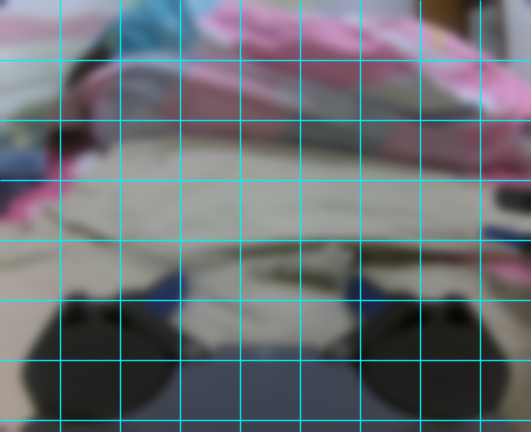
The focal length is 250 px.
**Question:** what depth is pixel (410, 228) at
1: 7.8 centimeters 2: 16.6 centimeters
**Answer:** 2

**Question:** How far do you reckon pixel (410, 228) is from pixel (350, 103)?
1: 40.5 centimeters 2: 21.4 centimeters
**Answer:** 2

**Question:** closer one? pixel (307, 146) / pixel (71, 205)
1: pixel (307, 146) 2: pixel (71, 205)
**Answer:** 2

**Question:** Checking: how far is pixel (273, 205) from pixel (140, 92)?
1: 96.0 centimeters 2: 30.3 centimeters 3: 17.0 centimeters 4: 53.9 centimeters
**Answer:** 2

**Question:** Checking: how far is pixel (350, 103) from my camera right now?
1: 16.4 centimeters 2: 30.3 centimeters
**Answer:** 2

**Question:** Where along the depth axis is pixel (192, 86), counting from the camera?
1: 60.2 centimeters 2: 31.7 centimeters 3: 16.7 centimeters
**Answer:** 2

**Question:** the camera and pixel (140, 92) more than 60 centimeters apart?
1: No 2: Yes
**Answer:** 1

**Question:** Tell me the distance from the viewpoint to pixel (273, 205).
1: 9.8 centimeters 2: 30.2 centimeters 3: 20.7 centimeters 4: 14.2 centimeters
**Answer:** 3

